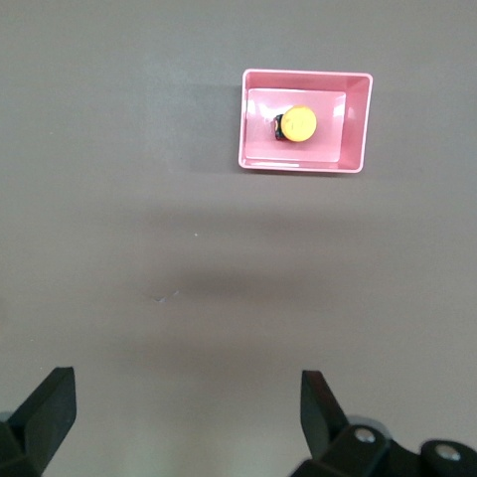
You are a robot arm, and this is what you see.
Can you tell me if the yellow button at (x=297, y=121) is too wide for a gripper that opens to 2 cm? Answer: Yep.
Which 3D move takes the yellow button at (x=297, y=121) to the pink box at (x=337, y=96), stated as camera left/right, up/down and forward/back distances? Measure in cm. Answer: 6.6 to the right, 5.4 up and 6.9 forward
